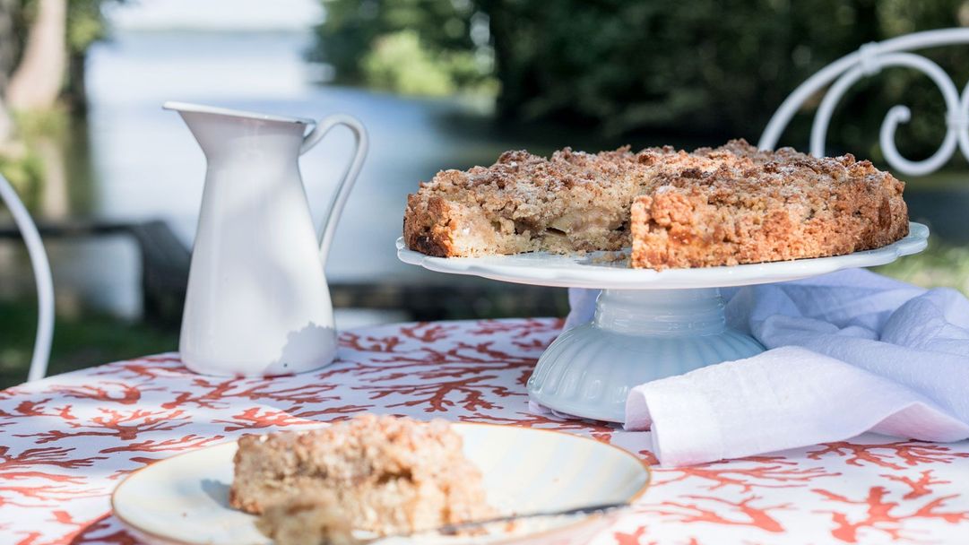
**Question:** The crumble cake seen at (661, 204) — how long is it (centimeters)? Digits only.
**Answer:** 28.3

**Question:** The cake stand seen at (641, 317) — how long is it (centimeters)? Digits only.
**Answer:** 28.5

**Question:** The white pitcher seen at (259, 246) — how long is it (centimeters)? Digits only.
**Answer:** 15.2

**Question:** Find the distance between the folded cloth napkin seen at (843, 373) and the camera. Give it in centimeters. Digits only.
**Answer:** 93.4

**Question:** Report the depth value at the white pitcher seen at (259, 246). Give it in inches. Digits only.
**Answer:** 42.6

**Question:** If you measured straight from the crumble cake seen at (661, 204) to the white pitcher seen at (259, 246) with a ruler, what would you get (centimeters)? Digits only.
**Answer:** 25.0

